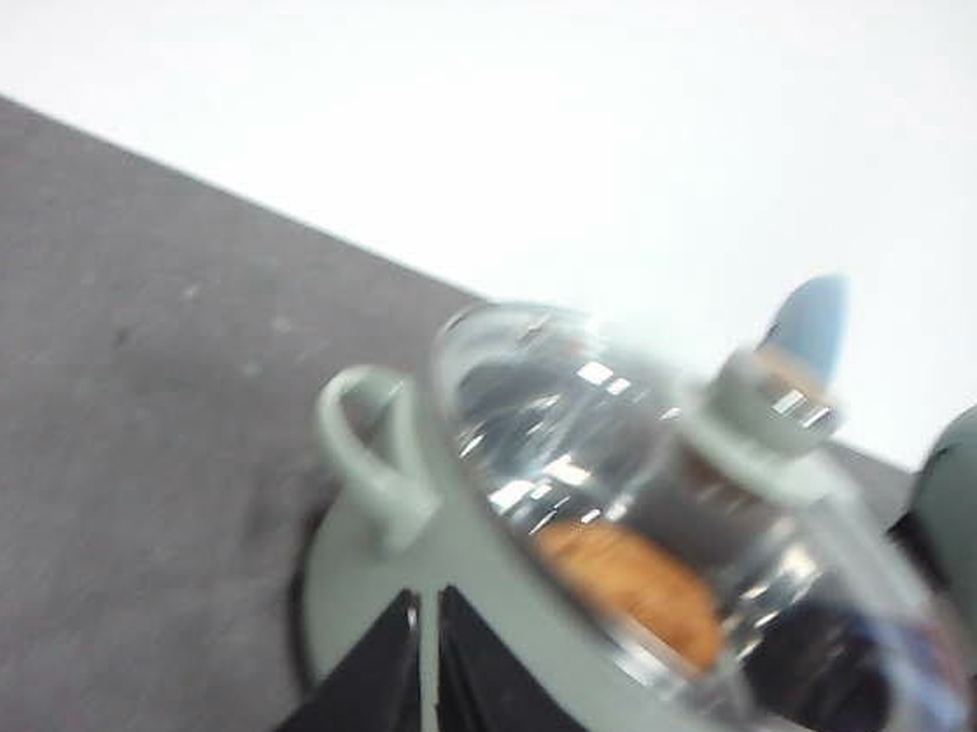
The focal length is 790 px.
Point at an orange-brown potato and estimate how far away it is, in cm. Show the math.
Pixel: (634, 587)
Opposite edges: (547, 526), (723, 643)
Apparent span = √((723 − 547)² + (643 − 526)²) = 211 px
Physical span ≈ 8.6 cm
Depth = focal length × physical span ÷ apparent span = 790 × 8.6 ÷ 211 = 32.2 cm
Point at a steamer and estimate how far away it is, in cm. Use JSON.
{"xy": [380, 527], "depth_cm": 28.1}
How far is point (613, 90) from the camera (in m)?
0.705
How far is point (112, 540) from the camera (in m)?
0.349
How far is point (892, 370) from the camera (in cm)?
94.4
